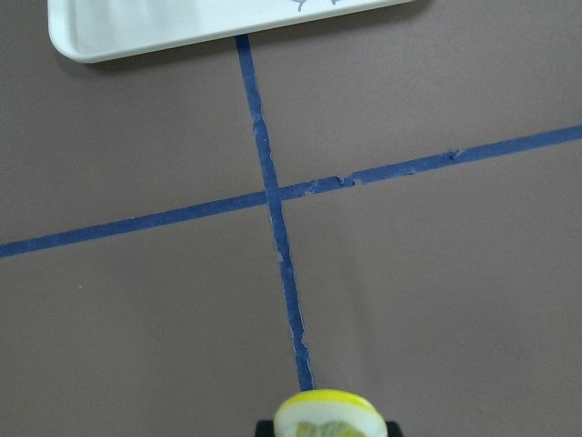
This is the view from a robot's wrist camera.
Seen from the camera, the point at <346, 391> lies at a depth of 11.0 in.
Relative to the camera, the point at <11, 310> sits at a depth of 12.2 in.
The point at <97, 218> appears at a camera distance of 12.4 in.
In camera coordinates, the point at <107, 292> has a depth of 12.0 in.
